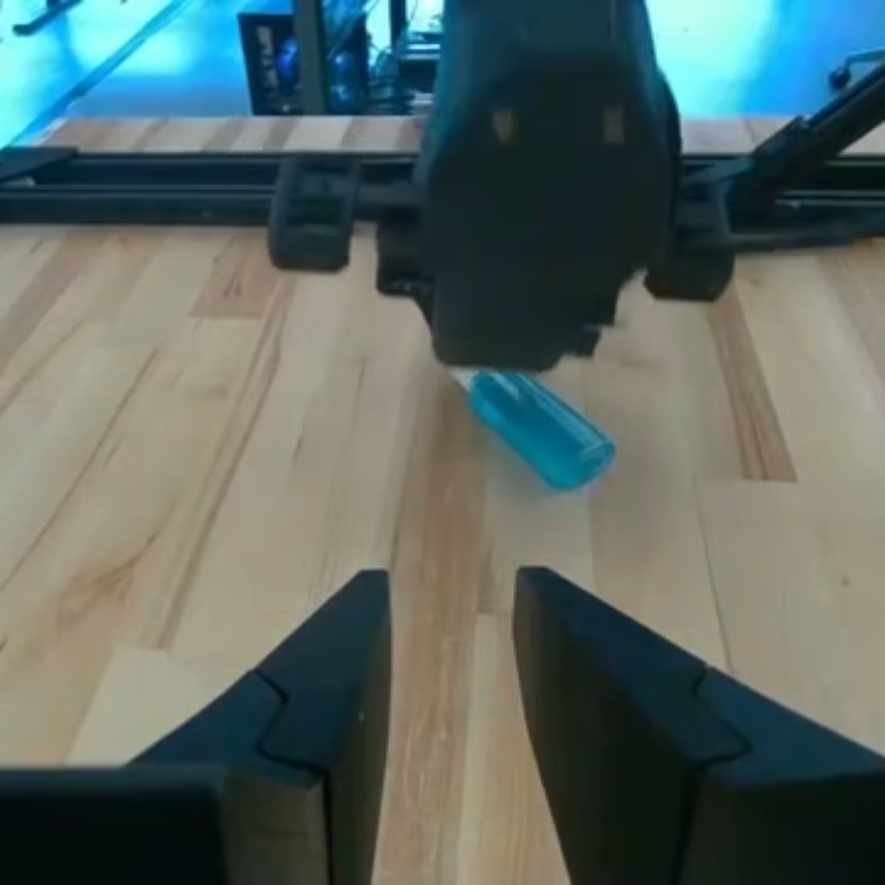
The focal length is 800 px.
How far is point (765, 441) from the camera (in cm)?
35.5
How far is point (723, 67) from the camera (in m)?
2.708
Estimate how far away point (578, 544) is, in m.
0.318
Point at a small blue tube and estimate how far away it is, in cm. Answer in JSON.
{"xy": [554, 438], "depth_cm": 33.7}
